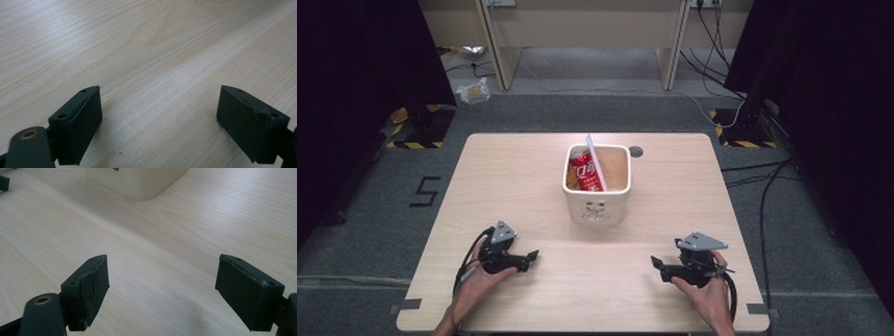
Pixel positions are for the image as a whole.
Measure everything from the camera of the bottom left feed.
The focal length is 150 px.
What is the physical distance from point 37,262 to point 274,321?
20.2 cm

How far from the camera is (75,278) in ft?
0.219

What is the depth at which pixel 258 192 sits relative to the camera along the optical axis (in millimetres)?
215

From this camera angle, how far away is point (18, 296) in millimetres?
143

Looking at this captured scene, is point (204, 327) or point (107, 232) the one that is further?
point (107, 232)

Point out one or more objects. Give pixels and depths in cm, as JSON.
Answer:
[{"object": "cream bin", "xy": [137, 181], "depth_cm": 19.0}]

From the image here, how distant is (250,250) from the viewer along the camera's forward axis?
16.0 cm

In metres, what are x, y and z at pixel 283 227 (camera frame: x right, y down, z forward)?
(0.159, -0.030, 0.176)

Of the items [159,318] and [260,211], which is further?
[260,211]

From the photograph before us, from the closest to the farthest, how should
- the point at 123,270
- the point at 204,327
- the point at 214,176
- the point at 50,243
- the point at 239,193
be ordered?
the point at 204,327, the point at 123,270, the point at 50,243, the point at 239,193, the point at 214,176

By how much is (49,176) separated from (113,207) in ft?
0.525

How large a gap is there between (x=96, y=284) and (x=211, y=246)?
13.2cm

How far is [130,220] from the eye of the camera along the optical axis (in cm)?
19.4

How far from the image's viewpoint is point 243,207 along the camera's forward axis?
197 millimetres

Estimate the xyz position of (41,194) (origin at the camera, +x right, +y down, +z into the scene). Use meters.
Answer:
(-0.168, -0.091, 0.239)

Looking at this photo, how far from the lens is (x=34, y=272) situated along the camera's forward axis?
0.157m

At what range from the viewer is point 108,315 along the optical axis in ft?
0.425

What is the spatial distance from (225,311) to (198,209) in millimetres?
129
